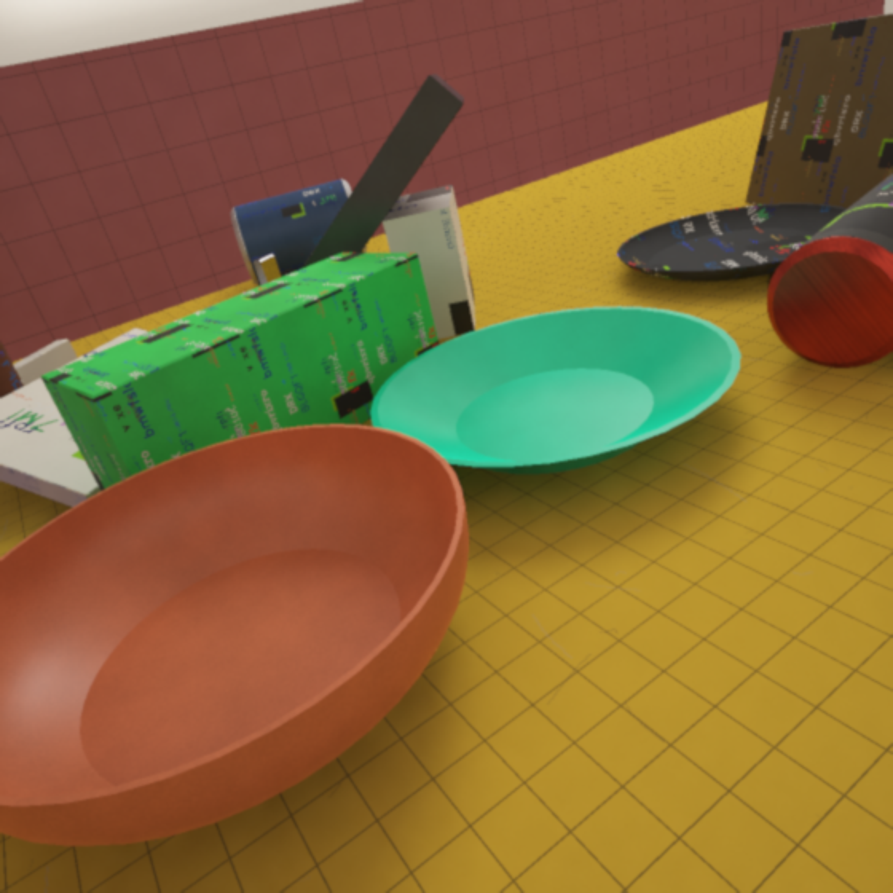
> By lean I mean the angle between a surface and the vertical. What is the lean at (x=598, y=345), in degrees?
59
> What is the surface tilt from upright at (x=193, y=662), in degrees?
90
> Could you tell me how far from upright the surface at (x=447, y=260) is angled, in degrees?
0
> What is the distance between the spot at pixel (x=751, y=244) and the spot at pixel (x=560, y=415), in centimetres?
23.4
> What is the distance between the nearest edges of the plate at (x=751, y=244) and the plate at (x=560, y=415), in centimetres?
7.4
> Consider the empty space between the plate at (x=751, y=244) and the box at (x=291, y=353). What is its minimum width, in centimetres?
13.7
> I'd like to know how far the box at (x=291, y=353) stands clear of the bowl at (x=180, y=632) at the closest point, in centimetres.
1.6
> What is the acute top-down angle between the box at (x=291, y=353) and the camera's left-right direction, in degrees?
46
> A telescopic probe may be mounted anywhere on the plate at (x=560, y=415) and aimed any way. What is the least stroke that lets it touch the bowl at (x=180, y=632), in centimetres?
1.1
